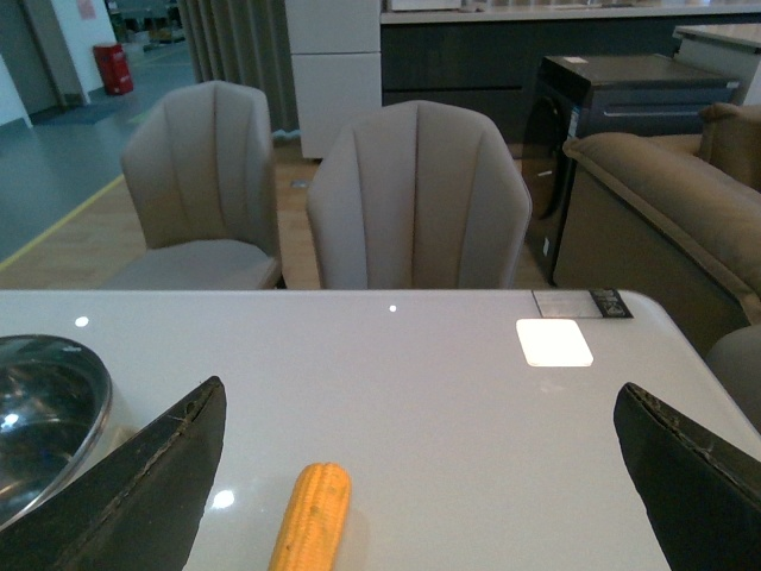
<question>How much should the end effector move right or left, up or down, and forward or back to get to the corn?</question>
<answer>6.4 centimeters to the left, 27.7 centimeters down and 16.2 centimeters forward.</answer>
